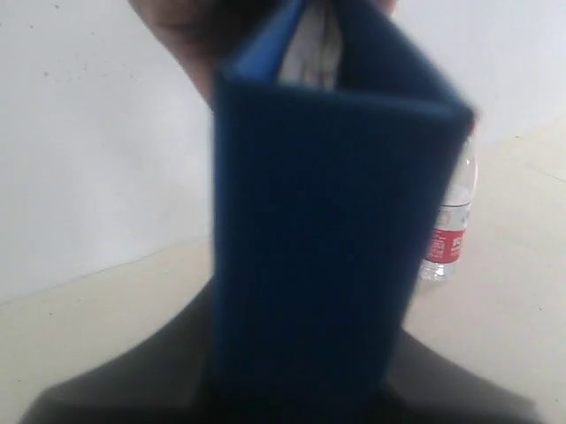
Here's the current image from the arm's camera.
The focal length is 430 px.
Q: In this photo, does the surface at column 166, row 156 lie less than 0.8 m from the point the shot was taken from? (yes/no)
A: Yes.
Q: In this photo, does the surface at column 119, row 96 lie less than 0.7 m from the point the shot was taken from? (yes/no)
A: Yes.
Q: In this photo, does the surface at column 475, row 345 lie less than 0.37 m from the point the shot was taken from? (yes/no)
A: No.
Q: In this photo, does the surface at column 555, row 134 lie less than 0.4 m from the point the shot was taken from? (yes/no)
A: No.
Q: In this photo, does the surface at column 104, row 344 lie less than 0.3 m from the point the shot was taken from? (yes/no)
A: No.
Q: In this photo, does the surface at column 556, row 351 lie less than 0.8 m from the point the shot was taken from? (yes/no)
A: Yes.
